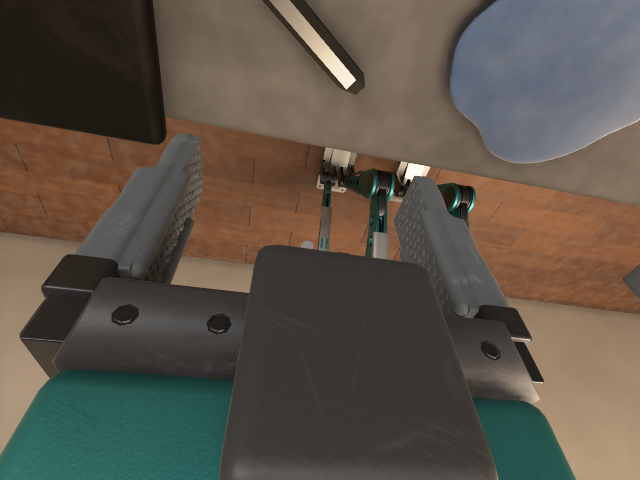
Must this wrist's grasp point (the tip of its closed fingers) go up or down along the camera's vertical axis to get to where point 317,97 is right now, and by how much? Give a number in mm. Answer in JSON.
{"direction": "up", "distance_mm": 125}

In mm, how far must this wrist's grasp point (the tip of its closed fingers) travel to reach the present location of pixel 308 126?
243

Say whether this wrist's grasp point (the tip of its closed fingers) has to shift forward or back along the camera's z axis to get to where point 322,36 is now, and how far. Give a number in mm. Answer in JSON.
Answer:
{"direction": "forward", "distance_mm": 133}

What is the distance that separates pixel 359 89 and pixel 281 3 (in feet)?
0.332

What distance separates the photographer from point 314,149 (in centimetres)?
118.2

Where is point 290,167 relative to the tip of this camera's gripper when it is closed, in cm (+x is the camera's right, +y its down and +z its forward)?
(-10.3, -24.1, 107.5)

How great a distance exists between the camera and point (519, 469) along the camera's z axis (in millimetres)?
58

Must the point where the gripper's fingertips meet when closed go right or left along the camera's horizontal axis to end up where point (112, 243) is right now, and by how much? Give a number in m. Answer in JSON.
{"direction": "left", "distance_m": 0.049}

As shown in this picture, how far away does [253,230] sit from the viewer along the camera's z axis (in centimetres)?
144.0

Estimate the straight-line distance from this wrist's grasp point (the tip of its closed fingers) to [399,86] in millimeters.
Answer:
251

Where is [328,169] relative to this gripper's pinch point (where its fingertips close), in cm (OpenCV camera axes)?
(3.6, -22.4, 102.9)

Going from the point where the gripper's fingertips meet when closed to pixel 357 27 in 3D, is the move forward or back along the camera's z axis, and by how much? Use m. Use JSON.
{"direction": "forward", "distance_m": 0.156}

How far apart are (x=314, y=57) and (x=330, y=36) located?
2.2 centimetres

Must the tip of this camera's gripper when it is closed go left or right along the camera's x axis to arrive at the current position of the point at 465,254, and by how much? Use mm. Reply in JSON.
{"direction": "right", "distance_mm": 57}

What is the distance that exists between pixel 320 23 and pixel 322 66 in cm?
3.3

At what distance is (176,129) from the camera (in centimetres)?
112.5

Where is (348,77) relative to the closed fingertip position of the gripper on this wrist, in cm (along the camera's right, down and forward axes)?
(3.2, -12.3, 15.2)

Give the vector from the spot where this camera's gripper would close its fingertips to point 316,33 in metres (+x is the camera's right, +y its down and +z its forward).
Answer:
(0.003, -0.150, 0.130)

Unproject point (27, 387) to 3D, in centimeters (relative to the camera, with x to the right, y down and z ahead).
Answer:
(-91.2, 46.0, 103.7)

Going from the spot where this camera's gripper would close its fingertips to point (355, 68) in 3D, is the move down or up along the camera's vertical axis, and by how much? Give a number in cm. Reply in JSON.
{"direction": "up", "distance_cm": 13.3}
